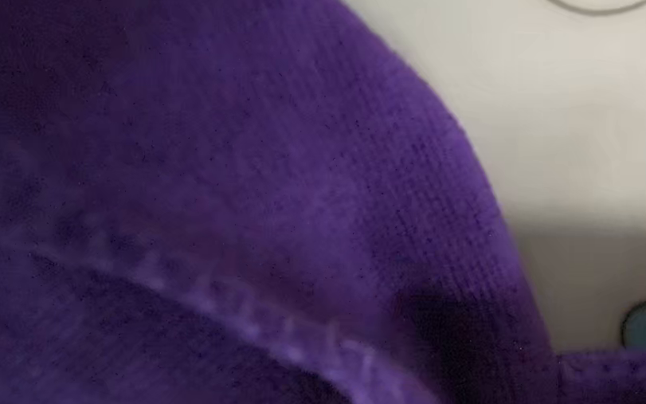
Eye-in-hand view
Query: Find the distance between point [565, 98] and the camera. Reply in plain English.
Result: It's about 8.8 centimeters away.
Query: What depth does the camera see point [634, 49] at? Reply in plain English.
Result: 8.3 centimeters.
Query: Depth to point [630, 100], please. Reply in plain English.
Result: Somewhere near 8.4 centimeters.
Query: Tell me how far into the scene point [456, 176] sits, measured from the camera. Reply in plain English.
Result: It's roughly 10.2 centimeters from the lens.
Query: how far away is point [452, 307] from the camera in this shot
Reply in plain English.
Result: The depth is 10.1 centimeters.
